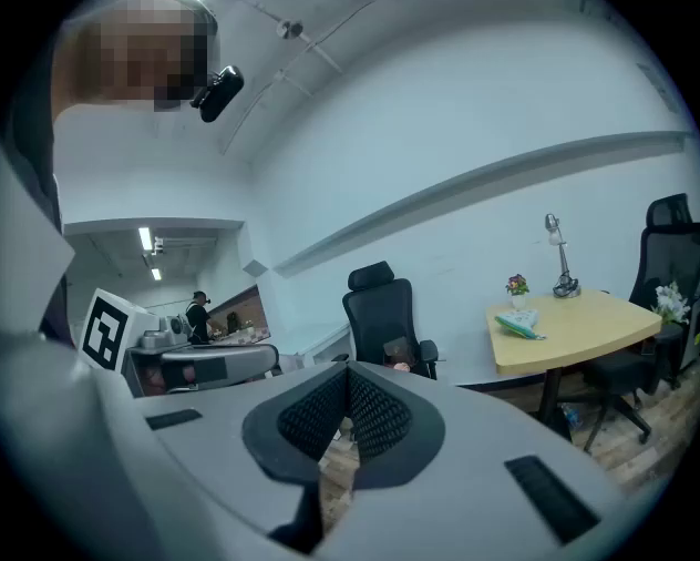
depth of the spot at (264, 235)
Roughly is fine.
1.9 metres
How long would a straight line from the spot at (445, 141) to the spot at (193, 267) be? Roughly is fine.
6.4 metres
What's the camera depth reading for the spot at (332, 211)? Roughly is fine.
1.3 metres
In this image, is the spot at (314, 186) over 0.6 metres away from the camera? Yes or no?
yes
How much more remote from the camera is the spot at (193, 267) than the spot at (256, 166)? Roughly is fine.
2.2 metres
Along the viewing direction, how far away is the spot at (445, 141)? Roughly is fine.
0.8 metres
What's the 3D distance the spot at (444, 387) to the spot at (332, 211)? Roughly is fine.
1.4 metres
